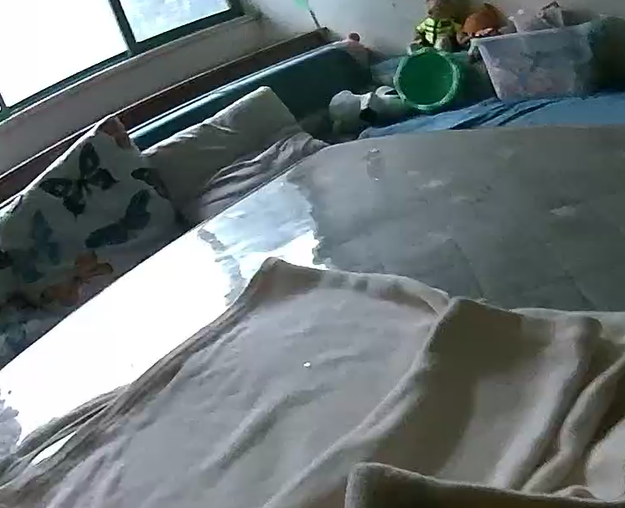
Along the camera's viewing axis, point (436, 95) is 223 centimeters out.
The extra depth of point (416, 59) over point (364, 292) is 184 centimeters.
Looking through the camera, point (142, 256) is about 185 centimeters away.
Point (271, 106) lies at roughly 223 centimeters from the camera.
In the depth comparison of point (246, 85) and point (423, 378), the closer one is point (423, 378).
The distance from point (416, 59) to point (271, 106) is 56 centimeters.
